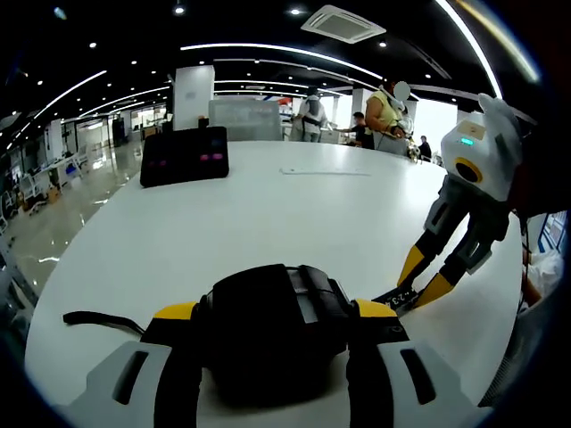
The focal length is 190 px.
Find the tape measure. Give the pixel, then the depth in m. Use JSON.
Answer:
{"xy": [272, 330], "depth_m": 0.066}

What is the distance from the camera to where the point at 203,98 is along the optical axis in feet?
12.065

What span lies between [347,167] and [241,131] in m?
0.719

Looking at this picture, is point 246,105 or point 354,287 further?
point 246,105

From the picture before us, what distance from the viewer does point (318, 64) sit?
376.9cm

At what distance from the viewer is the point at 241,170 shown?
514 millimetres

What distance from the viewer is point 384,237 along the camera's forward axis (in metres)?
0.269

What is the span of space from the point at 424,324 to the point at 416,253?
0.265ft

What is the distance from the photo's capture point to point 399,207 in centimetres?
37.8

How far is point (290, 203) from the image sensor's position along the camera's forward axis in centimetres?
35.1

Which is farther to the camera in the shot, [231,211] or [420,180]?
[420,180]

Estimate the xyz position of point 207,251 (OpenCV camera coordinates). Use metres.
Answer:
(-0.093, 0.044, 0.224)

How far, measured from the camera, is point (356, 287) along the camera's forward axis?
0.186 metres

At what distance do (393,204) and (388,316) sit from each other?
1.269 ft

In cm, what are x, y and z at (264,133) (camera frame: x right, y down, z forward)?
(-10.5, -52.8, 111.1)

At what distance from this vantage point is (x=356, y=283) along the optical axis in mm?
191

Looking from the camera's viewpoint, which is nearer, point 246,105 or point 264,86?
point 246,105

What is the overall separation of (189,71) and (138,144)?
7.823ft
